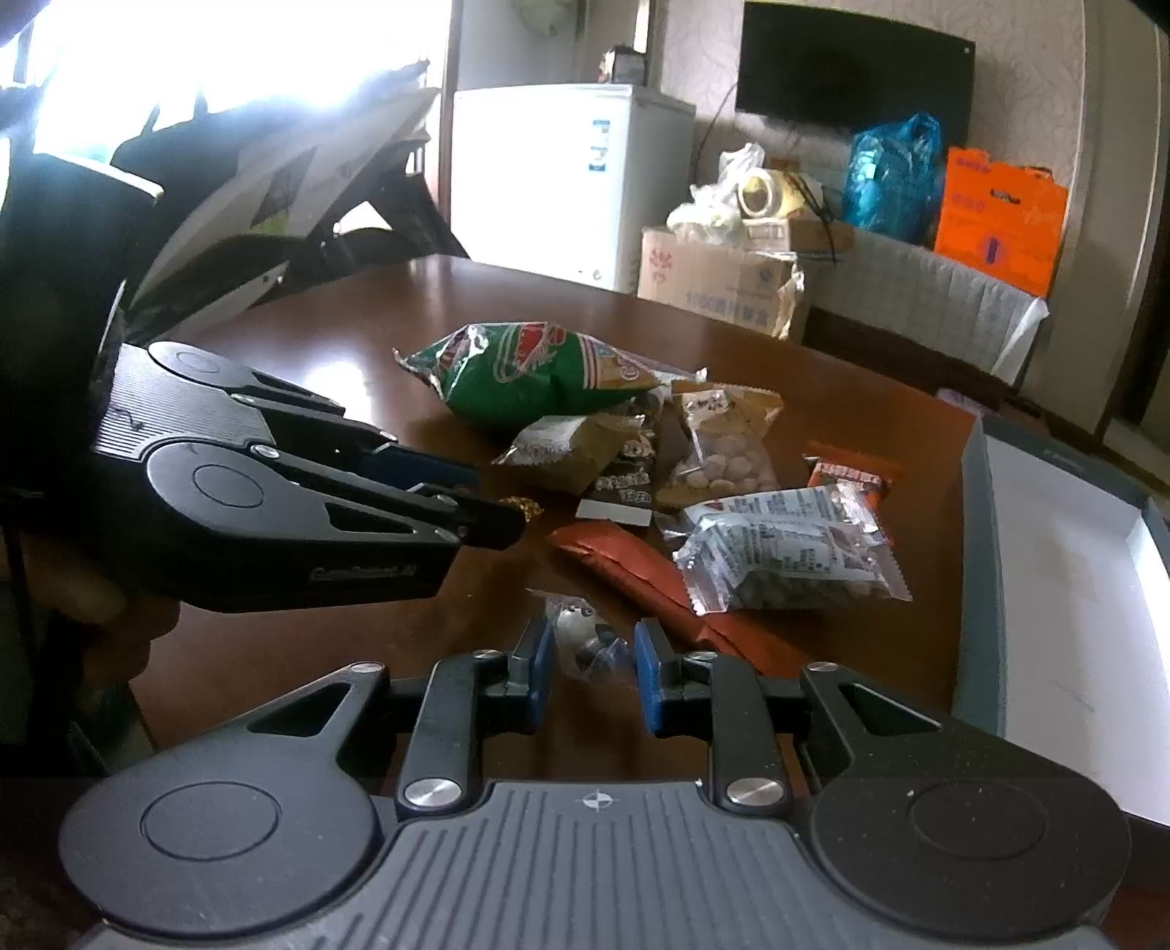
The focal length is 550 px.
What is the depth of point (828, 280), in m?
1.582
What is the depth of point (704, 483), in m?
0.261
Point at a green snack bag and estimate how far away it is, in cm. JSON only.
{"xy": [497, 374], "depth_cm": 27.1}
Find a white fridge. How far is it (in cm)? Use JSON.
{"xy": [558, 172], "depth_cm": 170.9}
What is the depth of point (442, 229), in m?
1.212
